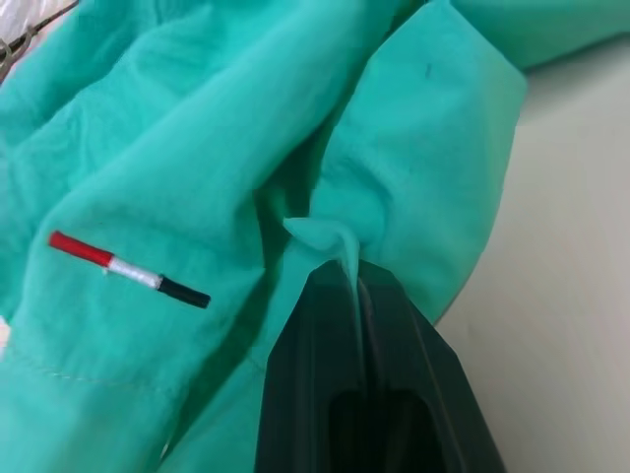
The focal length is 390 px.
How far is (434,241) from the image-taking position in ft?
0.305

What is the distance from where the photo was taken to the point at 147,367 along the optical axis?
88mm

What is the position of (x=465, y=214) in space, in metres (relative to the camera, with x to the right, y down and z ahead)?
(0.037, -0.006, 0.096)

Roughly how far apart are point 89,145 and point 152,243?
0.257 feet

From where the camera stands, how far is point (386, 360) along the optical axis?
63mm

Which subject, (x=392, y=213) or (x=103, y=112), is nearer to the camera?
(x=392, y=213)

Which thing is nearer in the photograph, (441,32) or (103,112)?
(441,32)

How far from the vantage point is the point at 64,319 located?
0.093m

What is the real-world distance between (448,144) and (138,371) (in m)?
0.090

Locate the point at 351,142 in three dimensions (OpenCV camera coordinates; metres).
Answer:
(0.009, -0.024, 0.098)

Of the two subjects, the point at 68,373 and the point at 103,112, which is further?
the point at 103,112

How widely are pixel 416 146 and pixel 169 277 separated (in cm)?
6.7

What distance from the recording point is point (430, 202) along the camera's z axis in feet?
0.307

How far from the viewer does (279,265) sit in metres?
0.102

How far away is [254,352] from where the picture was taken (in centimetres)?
9.6

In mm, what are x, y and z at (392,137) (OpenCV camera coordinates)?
(19, -25, 96)

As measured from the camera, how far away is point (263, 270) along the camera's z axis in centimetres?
10.0

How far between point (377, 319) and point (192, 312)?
4.5 centimetres

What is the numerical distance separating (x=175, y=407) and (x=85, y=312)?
31 mm

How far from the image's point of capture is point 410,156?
0.095 m
